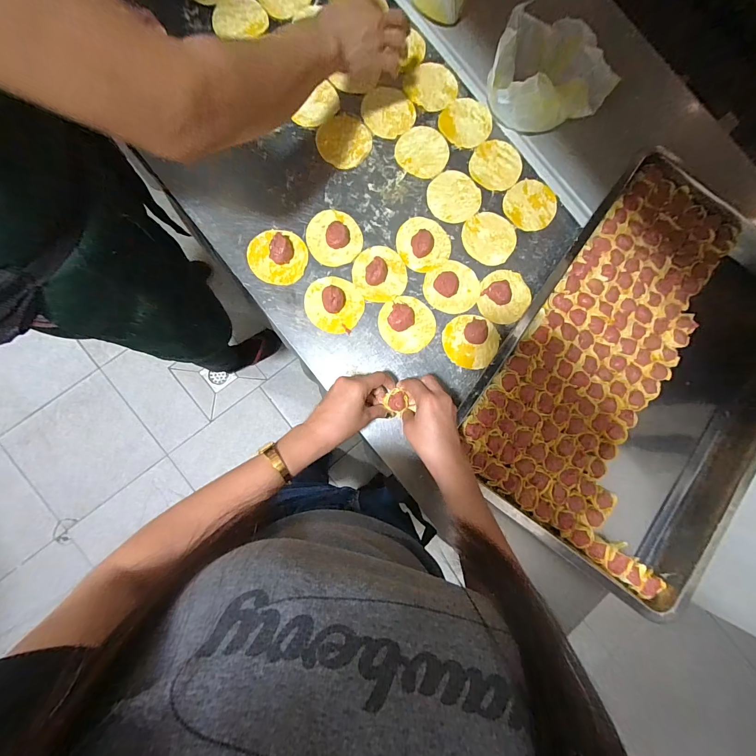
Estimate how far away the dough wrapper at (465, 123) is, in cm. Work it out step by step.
Endpoints: (437, 123), (492, 123)
Real size ≈ 8.9 cm
Size in the image = 492 − 437 = 55 px
Focal length ≈ 350 px
Distance from the camera = focal length × real size / size in the image = 350 × 8.9 / 55 = 56.6 cm
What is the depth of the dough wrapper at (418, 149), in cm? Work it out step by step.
Endpoints: (393, 153), (450, 153)
Real size ≈ 8.9 cm
Size in the image = 450 − 393 = 57 px
Distance from the camera = focal length × real size / size in the image = 350 × 8.9 / 57 = 54.6 cm
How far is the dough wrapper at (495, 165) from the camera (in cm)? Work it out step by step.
Endpoints: (468, 165), (522, 165)
Real size ≈ 8.7 cm
Size in the image = 522 − 468 = 54 px
Distance from the camera = focal length × real size / size in the image = 350 × 8.7 / 54 = 56.4 cm
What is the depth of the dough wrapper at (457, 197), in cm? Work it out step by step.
Endpoints: (426, 197), (482, 197)
Real size ≈ 8.8 cm
Size in the image = 482 − 426 = 56 px
Distance from the camera = focal length × real size / size in the image = 350 × 8.8 / 56 = 55.0 cm
